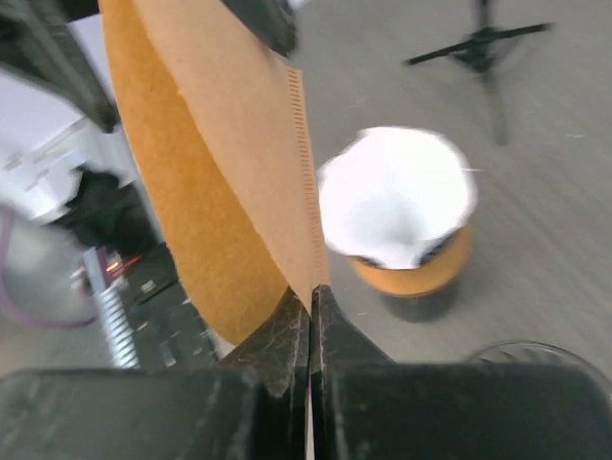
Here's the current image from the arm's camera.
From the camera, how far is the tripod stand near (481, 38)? Around 508 millimeters
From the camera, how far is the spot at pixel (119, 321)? Around 607 millimeters
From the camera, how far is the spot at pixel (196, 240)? Around 112 millimeters
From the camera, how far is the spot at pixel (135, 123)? Around 99 millimeters
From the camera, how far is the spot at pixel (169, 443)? Around 31 millimeters
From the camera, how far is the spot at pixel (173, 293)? Around 595 millimeters
